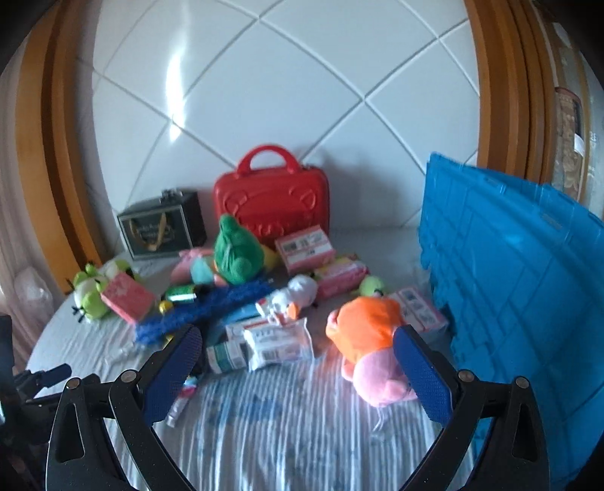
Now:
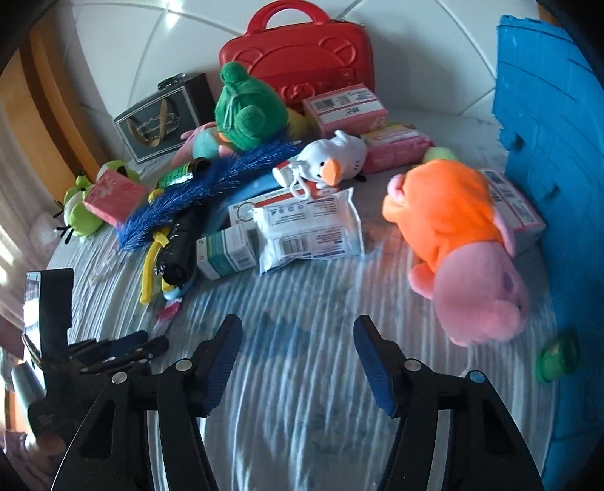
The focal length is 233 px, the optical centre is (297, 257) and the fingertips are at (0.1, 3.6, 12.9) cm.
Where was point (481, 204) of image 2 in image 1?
[384, 327]
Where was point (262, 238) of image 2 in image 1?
[251, 350]
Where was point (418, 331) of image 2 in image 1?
[348, 402]
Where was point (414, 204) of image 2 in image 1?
[342, 330]
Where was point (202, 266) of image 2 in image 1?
[212, 365]
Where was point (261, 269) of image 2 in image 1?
[250, 369]
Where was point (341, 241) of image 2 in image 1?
[299, 352]
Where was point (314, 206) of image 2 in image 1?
[282, 331]
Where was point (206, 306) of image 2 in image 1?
[214, 390]
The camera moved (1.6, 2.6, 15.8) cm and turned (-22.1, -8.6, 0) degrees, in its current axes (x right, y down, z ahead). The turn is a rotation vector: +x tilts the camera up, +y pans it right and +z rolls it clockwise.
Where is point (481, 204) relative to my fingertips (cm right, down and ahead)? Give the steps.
In image 1: (384, 327)
Lens distortion: too large to triangulate
Depth by eye ≈ 14.7 cm
Right of the camera ≈ 15.4 cm
Down from the camera ≈ -4.4 cm
From the fingertips = (right, down, depth) - fingertips = (15.4, -4.4, 14.7) - (0.1, 3.6, 12.9) = (15.3, -8.0, 1.8) cm
Between the fingers? no
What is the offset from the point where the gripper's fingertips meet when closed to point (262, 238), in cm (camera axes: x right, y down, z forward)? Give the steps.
In image 1: (251, 350)
Lens distortion: too large to triangulate
Depth by eye ≈ 23.8 cm
Right of the camera = (x - centre x) · depth / focal length = (262 - 297) · 23.8 / 233 = -3.6 cm
Down from the camera = (y - centre y) · depth / focal length = (238 - 257) · 23.8 / 233 = -1.9 cm
From the fingertips = (right, down, depth) - fingertips = (-3.6, -1.9, 23.8) - (0.1, 3.6, 12.9) = (-3.7, -5.5, 10.9) cm
Between the fingers? no
